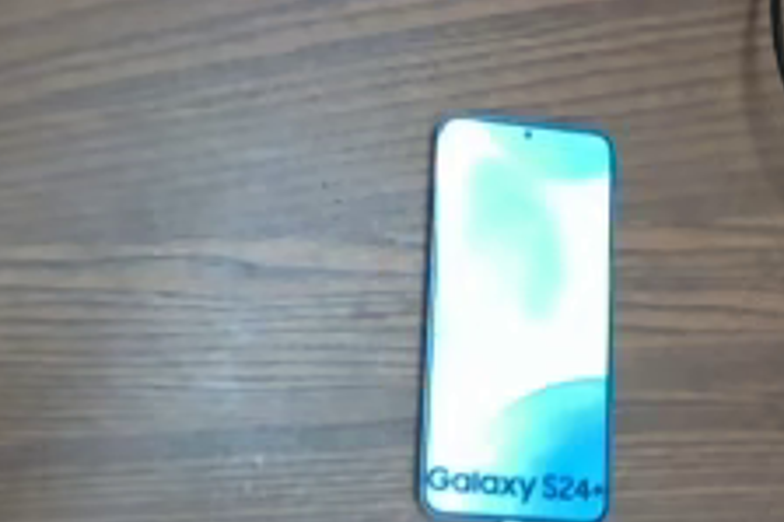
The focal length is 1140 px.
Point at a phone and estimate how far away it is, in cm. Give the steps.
Location: (519, 359)
Edge pixels: (511, 521), (531, 123)
Apparent span = √((531 - 511)² + (521 - 123)²) = 399 px
Actual span ≈ 15.8 cm
Depth = focal length · actual span / apparent span = 1140 · 15.8 / 399 = 45.1 cm
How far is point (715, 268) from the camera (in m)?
0.477
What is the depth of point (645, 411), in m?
0.459
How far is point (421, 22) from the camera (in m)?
0.480
